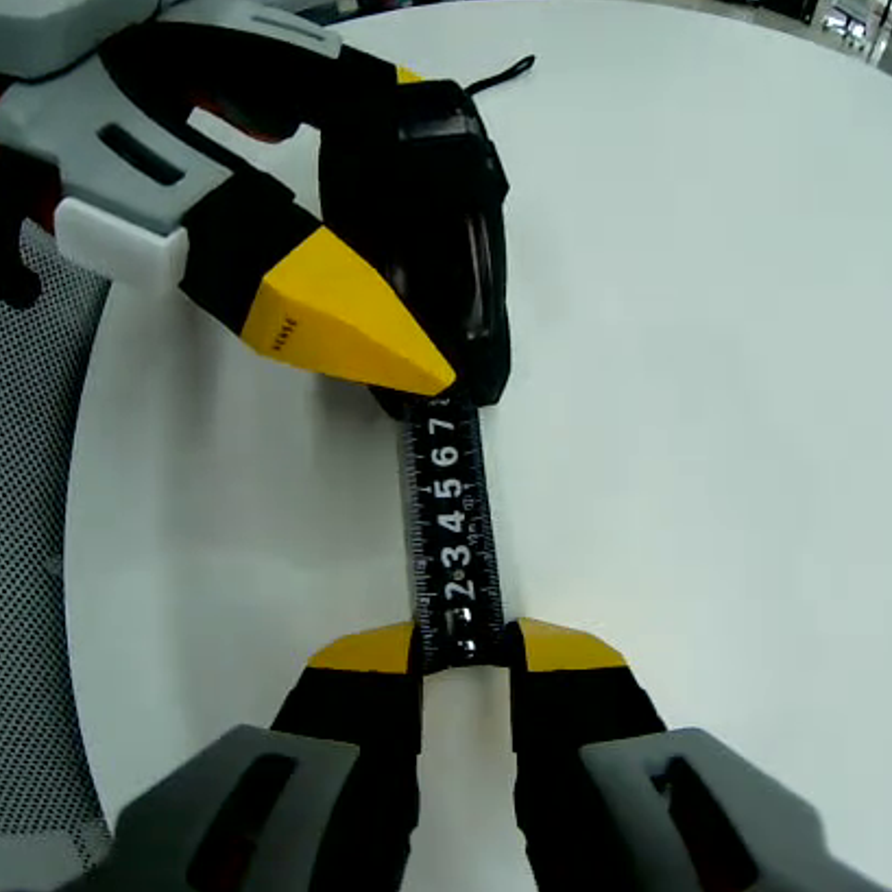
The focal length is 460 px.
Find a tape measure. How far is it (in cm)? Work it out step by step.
Position in the image: (452, 559)
Endpoints: (409, 538), (491, 527)
Apparent size = √((491 - 409)² + (538 - 527)²) = 83 px
Physical size ≈ 2.2 cm
Distance from the camera = focal length · physical size / apparent size = 460 · 2.2 / 83 = 12.2 cm
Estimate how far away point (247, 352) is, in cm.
16.8
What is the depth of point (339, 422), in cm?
15.3
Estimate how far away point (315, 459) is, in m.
0.148
